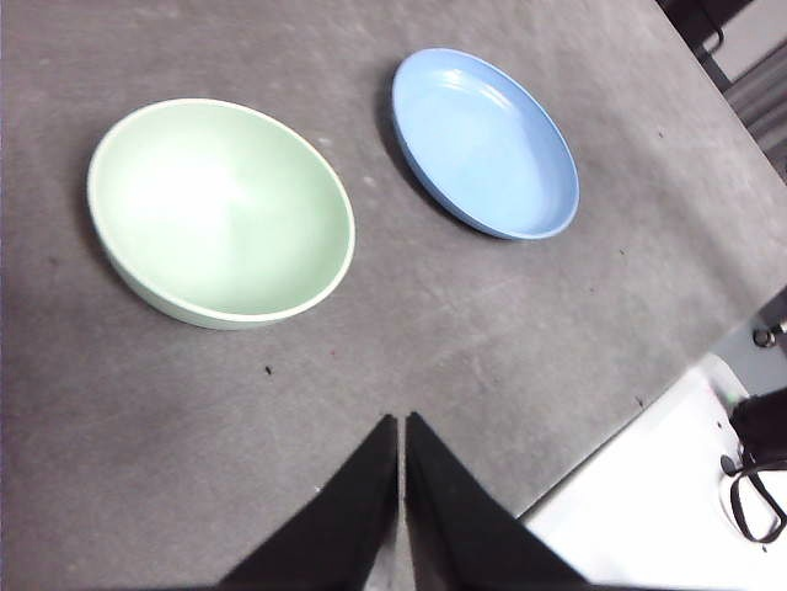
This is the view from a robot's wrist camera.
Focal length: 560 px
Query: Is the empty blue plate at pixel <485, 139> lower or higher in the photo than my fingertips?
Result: higher
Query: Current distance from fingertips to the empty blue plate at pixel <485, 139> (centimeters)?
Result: 44.4 cm
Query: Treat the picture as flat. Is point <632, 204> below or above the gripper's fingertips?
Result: above
